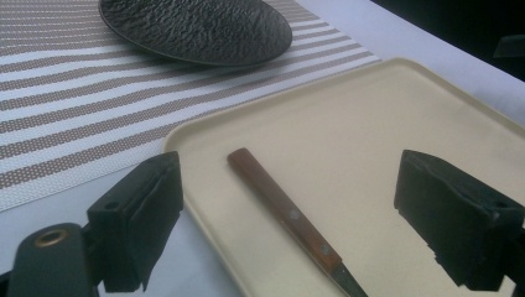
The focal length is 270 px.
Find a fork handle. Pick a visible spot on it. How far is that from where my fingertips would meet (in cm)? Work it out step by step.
Where the fingertips would meet: pixel (285, 166), depth ≈ 11.4 cm
Fork handle: pixel (279, 210), depth ≈ 17.1 cm
Ahead = object depth - fingertip depth = 17.1 - 11.4 = 5.7 cm
Right of the fingertips ≈ 0.1 cm
Down from the fingertips ≈ 3.2 cm
Distance = √(ahead² + right² + down²) = √(5.7² + 0.1² + 3.2²) = 6.5 cm
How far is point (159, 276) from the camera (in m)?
0.139
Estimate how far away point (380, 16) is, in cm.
53.1
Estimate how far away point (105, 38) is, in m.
0.267
